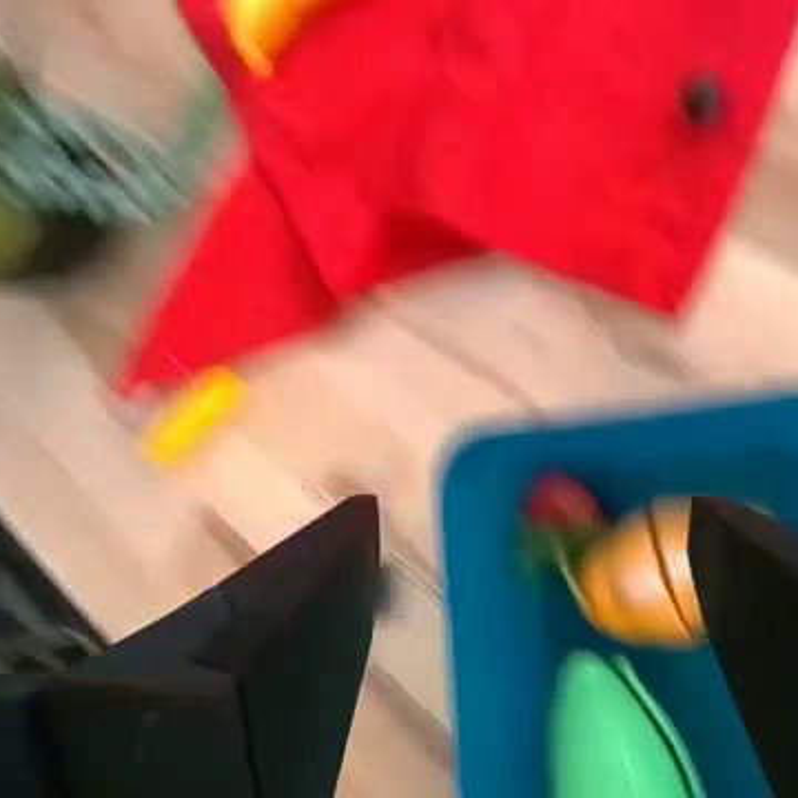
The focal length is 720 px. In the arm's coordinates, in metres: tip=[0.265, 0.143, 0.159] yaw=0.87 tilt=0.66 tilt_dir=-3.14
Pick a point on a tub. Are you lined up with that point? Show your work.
Tub: at (484, 553)
Spot straight below the gripper: (716, 504)
Gap right in the image: about -0.069 m
Gap up in the image: about -0.015 m
Image right, in the arm's axes = (cos(yaw), sin(yaw)) = (cos(0.87), sin(0.87)) = (0.645, 0.764)
Image up, in the arm's axes = (-sin(yaw), cos(yaw)) = (-0.764, 0.645)
Move = gap right * image right + gap up * image up = -0.069 * (0.645, 0.764) + (-0.015) * (-0.764, 0.645) = (-0.033, -0.062) m
Target = tip + move = (0.265, 0.143) + (-0.033, -0.062) = (0.232, 0.081) m
Distance to move = sqrt((-0.033)^2 + (-0.062)^2) = 0.070 m
Lined up (within 0.02 m)? 0.070 >= 0.02, so no
